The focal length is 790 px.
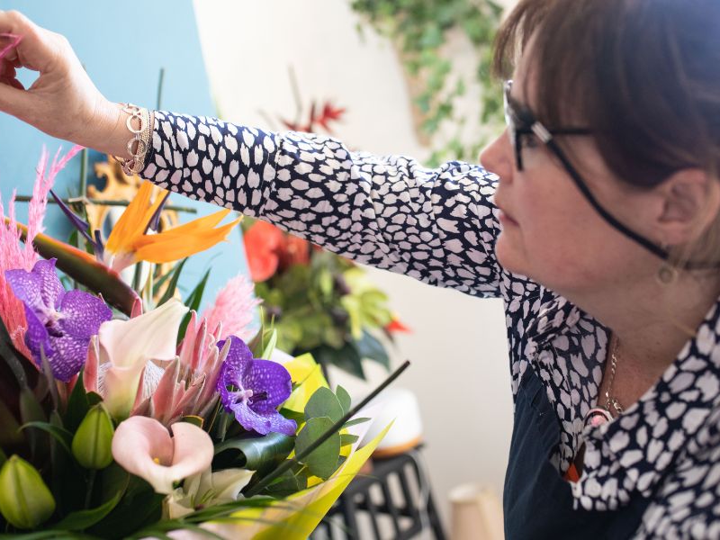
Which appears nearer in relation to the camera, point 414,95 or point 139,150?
point 139,150

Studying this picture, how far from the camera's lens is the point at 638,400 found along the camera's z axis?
2.16ft

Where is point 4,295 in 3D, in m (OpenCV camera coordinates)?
(-0.23, 0.02, 0.51)

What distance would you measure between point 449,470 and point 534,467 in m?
2.06

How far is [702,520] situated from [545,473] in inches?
8.7

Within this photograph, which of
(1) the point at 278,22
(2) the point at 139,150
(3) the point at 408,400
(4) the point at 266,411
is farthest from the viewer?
(1) the point at 278,22

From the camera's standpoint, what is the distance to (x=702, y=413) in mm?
611

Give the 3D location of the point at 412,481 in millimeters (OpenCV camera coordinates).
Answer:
(183, 733, 2732)

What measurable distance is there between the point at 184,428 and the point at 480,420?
7.52 ft

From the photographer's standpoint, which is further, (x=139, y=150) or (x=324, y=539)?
(x=324, y=539)

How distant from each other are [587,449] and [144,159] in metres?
0.47

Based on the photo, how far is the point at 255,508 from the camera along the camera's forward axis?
1.63ft

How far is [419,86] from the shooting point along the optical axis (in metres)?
2.54

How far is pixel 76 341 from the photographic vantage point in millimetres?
501

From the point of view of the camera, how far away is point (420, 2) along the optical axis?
2.39 meters

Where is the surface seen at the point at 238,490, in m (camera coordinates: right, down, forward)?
(-0.08, 0.15, 0.52)

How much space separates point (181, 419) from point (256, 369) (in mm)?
64

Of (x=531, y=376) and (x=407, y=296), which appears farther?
(x=407, y=296)

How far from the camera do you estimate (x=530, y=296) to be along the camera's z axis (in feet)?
2.81

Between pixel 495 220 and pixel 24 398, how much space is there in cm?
52

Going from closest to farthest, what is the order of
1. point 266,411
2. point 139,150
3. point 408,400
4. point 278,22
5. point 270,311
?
point 266,411 < point 139,150 < point 270,311 < point 408,400 < point 278,22

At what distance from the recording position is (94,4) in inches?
36.8

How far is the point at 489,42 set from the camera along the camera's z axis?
2387 mm
